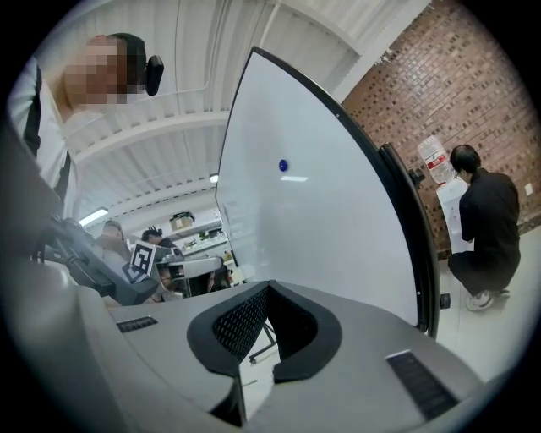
The depth of point (203, 132) is 196 centimetres.
Going straight from point (322, 161) to point (225, 127) covers 254 centimetres.
Point (286, 134) is at a depth of 34 centimetres.
The camera depth at point (225, 127) is 206 centimetres.
The actual distance between point (335, 227) and point (227, 202) is close to 92 centimetres.
